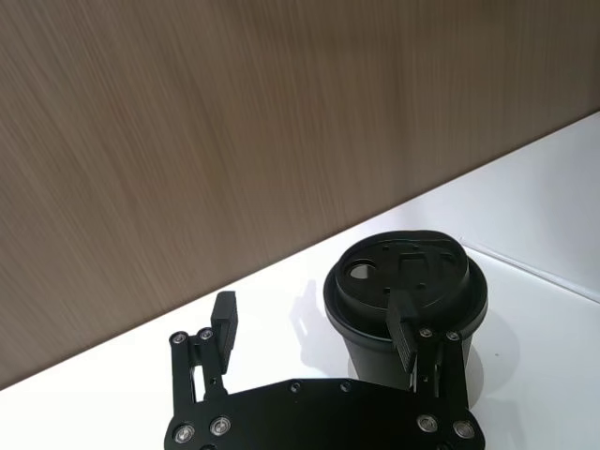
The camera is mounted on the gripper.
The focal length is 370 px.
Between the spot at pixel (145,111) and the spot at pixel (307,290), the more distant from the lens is the spot at pixel (307,290).
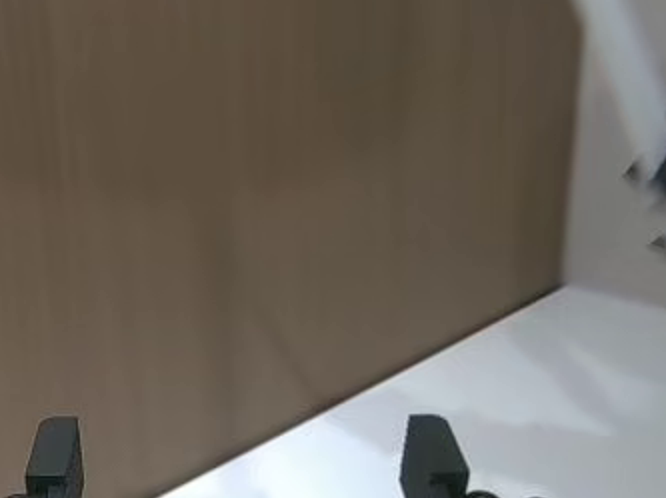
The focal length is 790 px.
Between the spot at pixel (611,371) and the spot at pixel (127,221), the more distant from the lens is the spot at pixel (611,371).
